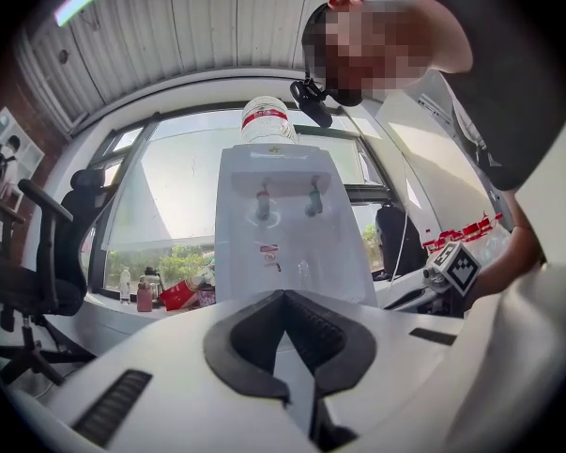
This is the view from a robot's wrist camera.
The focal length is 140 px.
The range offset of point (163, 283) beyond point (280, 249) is 374 millimeters.
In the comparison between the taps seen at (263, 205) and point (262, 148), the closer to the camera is the taps seen at (263, 205).
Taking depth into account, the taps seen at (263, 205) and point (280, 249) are 92 millimeters apart.
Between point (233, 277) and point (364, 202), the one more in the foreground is point (233, 277).
